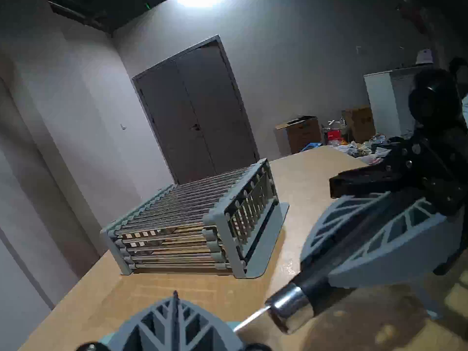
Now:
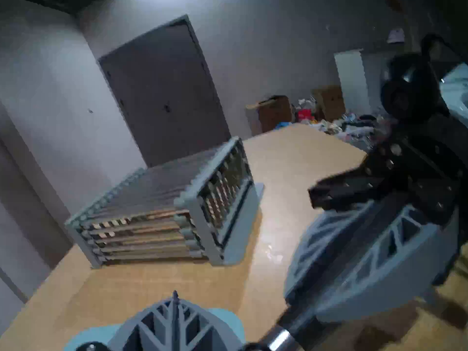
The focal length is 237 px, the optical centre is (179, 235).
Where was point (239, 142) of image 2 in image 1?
[266, 163]
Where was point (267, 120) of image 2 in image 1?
[296, 140]
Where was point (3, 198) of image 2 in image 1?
[37, 205]
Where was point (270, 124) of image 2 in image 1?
[299, 145]
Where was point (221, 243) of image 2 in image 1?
[244, 258]
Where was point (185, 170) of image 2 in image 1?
[214, 188]
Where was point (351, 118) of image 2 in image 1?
[381, 140]
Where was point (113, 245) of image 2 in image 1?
[143, 254]
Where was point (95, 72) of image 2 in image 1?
[129, 90]
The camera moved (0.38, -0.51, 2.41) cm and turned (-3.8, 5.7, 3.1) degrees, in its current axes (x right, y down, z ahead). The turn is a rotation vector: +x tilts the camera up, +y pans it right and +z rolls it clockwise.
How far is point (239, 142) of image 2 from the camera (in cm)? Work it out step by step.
Same point in image 1: (266, 163)
Lens distortion: small
Corrected for the turn = (266, 163) rotated by (3.8, -5.7, -3.1) degrees = (237, 144)
Shift in x = 237 - 239 = -2 px, too small to triangulate
Depth ≈ 37.0 cm
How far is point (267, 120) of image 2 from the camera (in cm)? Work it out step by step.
Same point in image 1: (296, 140)
Lens distortion: too large to triangulate
Depth ≈ 304.8 cm
